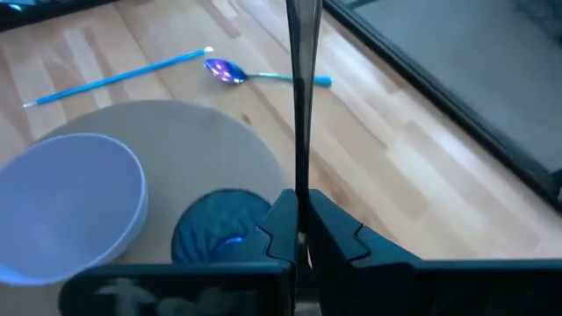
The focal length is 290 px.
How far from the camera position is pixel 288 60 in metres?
0.491

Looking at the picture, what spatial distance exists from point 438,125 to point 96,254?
0.490 m

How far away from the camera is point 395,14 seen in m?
1.946

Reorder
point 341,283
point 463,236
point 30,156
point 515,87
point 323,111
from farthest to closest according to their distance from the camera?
1. point 515,87
2. point 323,111
3. point 463,236
4. point 30,156
5. point 341,283

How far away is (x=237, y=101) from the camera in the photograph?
439 mm

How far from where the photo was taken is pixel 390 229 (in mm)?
355

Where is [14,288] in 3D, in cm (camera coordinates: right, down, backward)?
(-27.2, 13.7, -29.1)

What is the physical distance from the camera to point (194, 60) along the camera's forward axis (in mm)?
476

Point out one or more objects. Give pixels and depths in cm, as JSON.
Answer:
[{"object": "spoon", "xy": [230, 72], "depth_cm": 44.4}, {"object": "dark utensil", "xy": [302, 96], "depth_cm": 9.6}]

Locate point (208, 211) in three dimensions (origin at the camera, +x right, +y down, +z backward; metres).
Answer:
(-0.060, 0.047, -0.240)

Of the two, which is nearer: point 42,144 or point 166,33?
point 42,144

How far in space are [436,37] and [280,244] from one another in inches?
87.08

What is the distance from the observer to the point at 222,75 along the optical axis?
43.8 centimetres

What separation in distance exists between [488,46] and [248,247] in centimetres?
235.8

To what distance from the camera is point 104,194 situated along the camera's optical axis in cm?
33.3

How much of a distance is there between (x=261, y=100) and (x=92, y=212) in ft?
0.878

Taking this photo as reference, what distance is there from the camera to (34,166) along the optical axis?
0.970 feet

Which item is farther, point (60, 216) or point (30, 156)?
point (60, 216)
